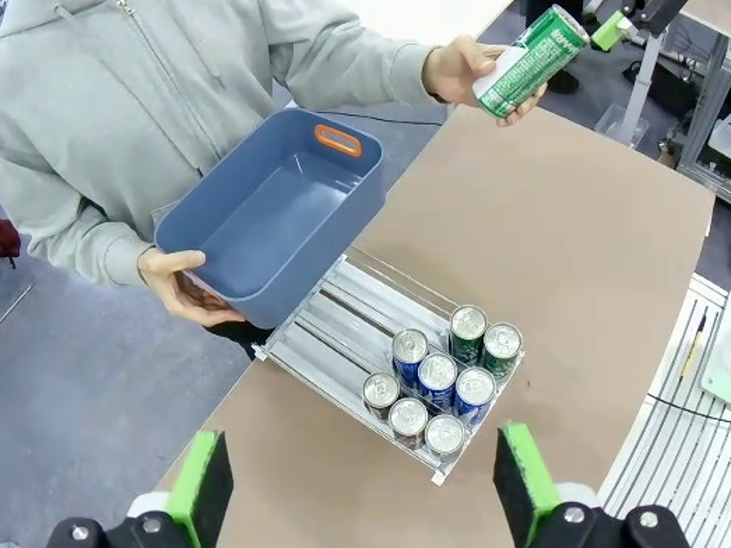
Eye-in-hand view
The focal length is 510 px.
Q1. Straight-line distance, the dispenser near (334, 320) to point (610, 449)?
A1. 50.6cm

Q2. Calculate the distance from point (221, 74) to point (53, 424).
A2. 182.1cm

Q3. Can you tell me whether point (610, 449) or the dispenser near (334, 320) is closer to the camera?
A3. point (610, 449)

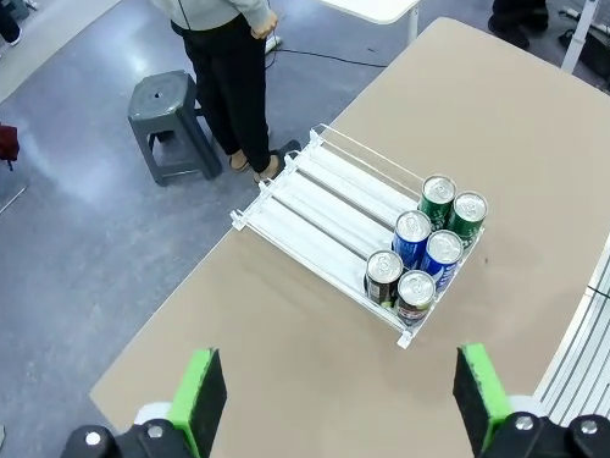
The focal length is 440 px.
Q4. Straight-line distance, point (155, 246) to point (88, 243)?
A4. 36.9cm

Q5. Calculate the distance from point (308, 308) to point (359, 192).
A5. 23.5cm

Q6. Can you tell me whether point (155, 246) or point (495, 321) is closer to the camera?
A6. point (495, 321)

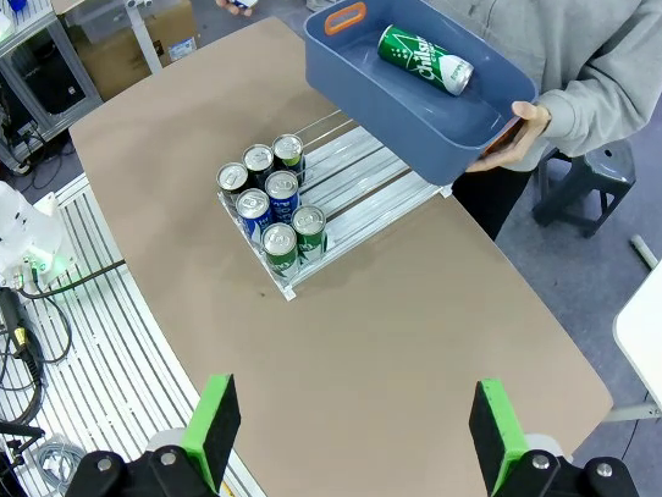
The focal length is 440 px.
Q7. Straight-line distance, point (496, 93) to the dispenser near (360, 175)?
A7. 31.3cm

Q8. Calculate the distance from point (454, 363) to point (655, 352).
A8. 46.1cm

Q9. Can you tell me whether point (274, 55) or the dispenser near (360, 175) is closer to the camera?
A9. the dispenser near (360, 175)

